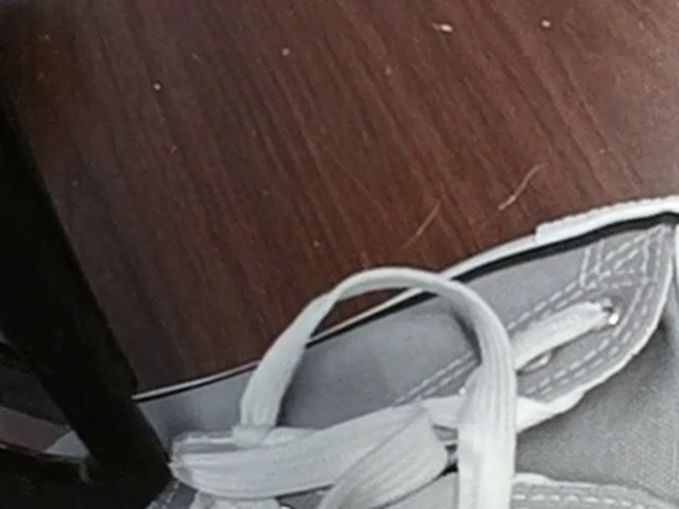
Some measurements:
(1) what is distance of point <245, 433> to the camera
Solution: 5.2 inches
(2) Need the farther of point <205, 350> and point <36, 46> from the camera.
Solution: point <36, 46>
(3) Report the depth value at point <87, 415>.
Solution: 3.6 inches
